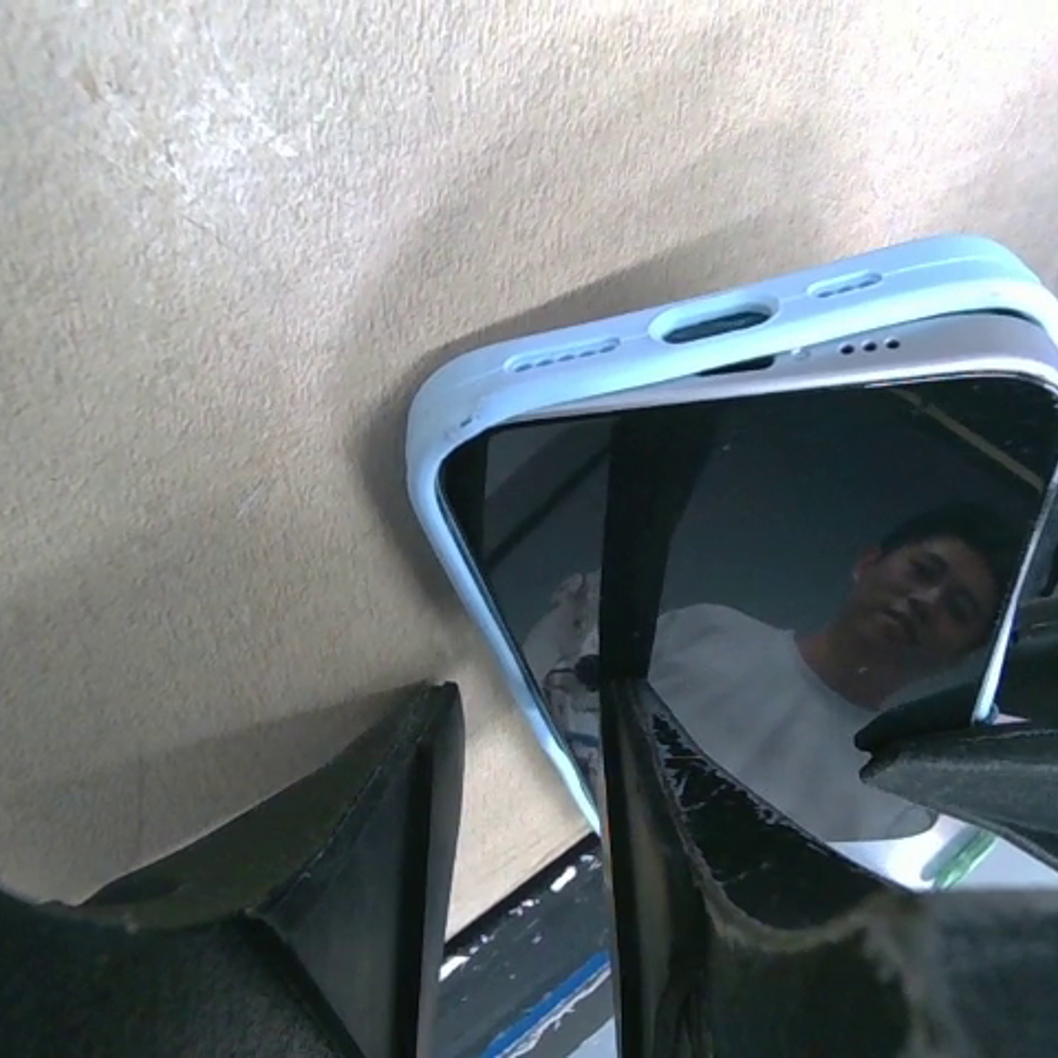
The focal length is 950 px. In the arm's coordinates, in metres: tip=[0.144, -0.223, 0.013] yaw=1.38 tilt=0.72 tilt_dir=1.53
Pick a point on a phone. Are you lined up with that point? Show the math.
Phone: pixel (858, 384)
Where the gripper would land if lowered vertically: (533, 698)
Gap right in the picture: about 0.025 m
Gap up in the picture: about 0.060 m
Picture right, in the arm's axes = (cos(yaw), sin(yaw)) = (cos(1.38), sin(1.38)) = (0.190, 0.982)
Picture up, in the arm's axes = (-sin(yaw), cos(yaw)) = (-0.982, 0.190)
Move = gap right * picture right + gap up * picture up = 0.025 * (0.190, 0.982) + 0.060 * (-0.982, 0.190) = (-0.054, 0.036) m
Target = tip + move = (0.144, -0.223) + (-0.054, 0.036) = (0.090, -0.187) m
Length of the move = sqrt((-0.054)^2 + 0.036^2) = 0.065 m
Lined up (within 0.02 m)? 0.065 >= 0.02, so no
